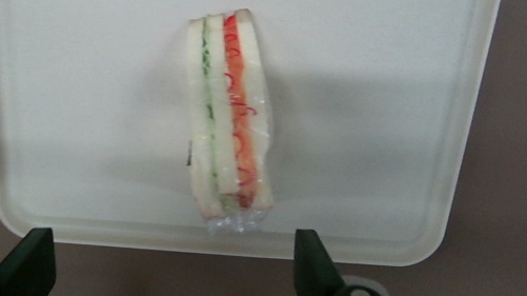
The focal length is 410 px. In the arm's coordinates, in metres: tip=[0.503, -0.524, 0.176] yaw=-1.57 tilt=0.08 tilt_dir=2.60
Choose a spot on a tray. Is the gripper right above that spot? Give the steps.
Tray: at (375, 19)
Spot straight below the gripper: (193, 154)
Error right in the image ≈ 0.132 m
Error up in the image ≈ 0.078 m
Image right, in the arm's axes = (cos(yaw), sin(yaw)) = (cos(-1.57), sin(-1.57)) = (0.001, -1.000)
Image up, in the arm's axes = (-sin(yaw), cos(yaw)) = (1.000, 0.001)
Move = error right × image right + error up × image up = 0.132 × (0.001, -1.000) + 0.078 × (1.000, 0.001) = (0.078, -0.132) m
Goal = tip + move = (0.503, -0.524) + (0.078, -0.132) = (0.581, -0.656) m
Length of the move = √(0.078² + (-0.132)²) = 0.153 m
Lined up (within 0.02 m)? 0.153 ≥ 0.02, so no
